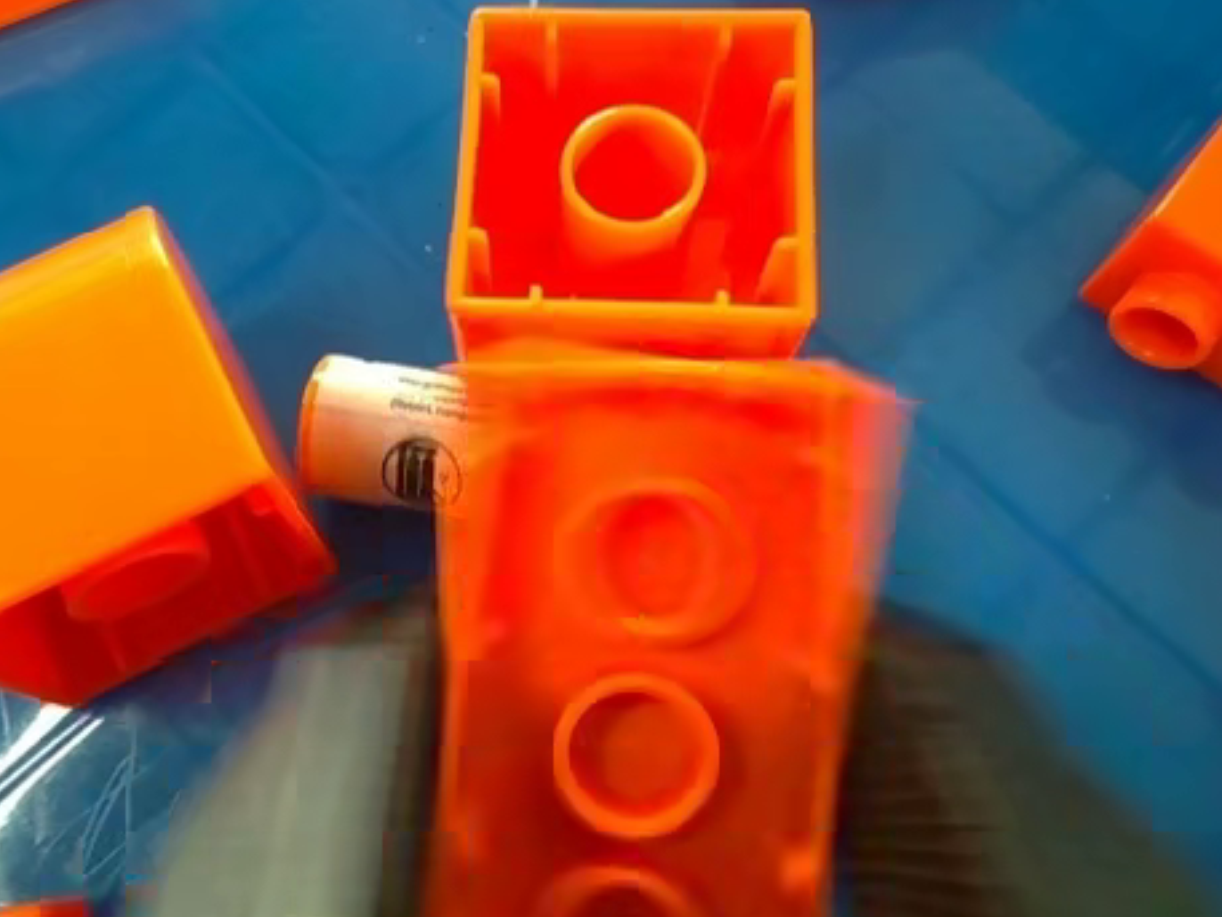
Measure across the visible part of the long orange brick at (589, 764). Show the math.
Real size ≈ 2.9 cm
Endpoints: (446, 755), (835, 780)
Apparent size = √((835 - 446)² + (780 - 755)²) = 390 px
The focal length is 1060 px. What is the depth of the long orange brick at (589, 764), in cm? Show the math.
Distance from the camera = focal length × real size / apparent size = 1060 × 2.9 / 390 = 7.9 cm
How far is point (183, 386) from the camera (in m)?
0.09
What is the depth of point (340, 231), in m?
0.13
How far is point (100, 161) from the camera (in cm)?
13.2
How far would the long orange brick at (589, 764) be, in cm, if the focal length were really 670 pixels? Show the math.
Distance from the camera = focal length × real size / apparent size = 670 × 2.9 / 390 = 5.0 cm
